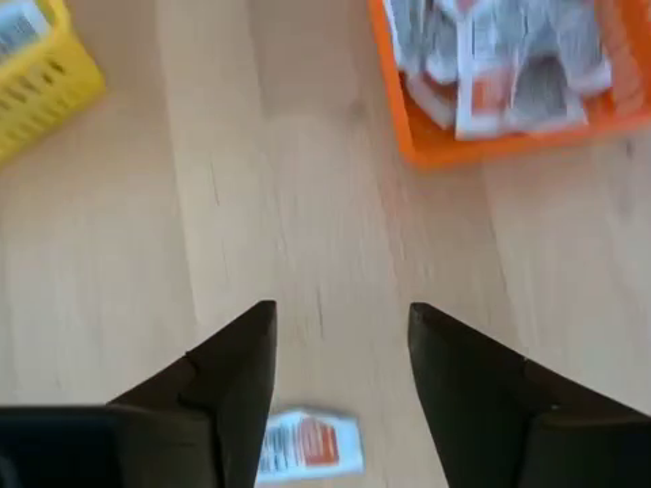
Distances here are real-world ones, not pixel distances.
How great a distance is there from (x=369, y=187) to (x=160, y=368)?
12.9cm

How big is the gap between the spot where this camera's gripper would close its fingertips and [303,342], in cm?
9.3

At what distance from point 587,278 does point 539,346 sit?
0.036 meters

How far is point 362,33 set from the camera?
0.697ft

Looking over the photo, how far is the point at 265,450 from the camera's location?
0.188m

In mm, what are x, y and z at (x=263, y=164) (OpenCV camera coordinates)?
(-30, -38, 209)

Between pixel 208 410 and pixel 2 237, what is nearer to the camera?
pixel 208 410

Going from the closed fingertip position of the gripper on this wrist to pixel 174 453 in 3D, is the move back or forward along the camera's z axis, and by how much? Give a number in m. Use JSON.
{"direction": "back", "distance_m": 0.069}

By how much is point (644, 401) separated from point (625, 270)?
0.055 metres

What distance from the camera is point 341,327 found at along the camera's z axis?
19.8 centimetres

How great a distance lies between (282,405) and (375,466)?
0.048 meters

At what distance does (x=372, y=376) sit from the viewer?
195mm

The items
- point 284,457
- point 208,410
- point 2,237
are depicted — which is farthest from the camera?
point 2,237

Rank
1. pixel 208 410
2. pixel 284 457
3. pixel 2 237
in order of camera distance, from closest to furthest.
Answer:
1. pixel 208 410
2. pixel 284 457
3. pixel 2 237

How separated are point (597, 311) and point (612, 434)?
173 millimetres

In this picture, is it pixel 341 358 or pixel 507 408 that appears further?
pixel 341 358

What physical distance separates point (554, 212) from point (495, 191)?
0.027m

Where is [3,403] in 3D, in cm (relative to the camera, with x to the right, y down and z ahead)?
(-15.7, 7.8, 20.3)

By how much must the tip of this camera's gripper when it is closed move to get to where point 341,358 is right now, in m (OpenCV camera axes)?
(0.002, 0.031, 0.087)

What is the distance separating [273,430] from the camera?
190 mm

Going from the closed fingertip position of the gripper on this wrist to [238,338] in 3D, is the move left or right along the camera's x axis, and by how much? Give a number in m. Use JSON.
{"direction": "left", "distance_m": 0.022}

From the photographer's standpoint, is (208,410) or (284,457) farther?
(284,457)

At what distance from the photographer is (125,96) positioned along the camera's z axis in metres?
0.217

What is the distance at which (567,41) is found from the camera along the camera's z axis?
0.627 feet

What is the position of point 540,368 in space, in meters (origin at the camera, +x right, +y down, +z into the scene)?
(0.035, 0.020, 0.072)

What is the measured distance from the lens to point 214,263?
0.205 meters

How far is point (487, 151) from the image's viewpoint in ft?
0.632
